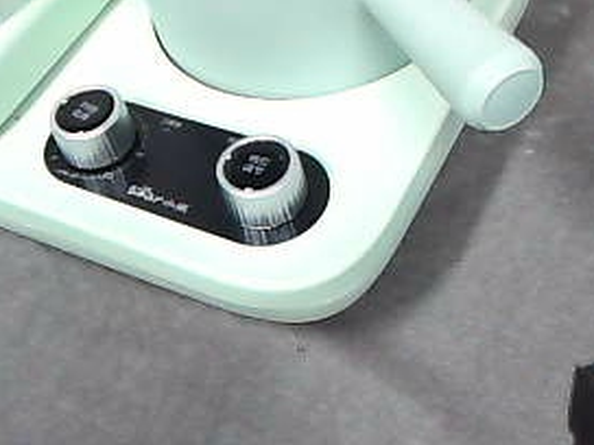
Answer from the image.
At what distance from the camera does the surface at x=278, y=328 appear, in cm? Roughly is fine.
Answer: Roughly 42 cm
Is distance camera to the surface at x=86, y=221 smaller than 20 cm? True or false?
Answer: False
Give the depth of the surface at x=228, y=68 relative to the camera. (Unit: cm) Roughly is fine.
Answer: Roughly 42 cm
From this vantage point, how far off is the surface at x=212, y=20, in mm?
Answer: Roughly 397 mm
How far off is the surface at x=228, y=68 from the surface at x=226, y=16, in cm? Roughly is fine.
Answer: Roughly 3 cm
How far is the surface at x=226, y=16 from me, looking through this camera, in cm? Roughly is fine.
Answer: Roughly 39 cm
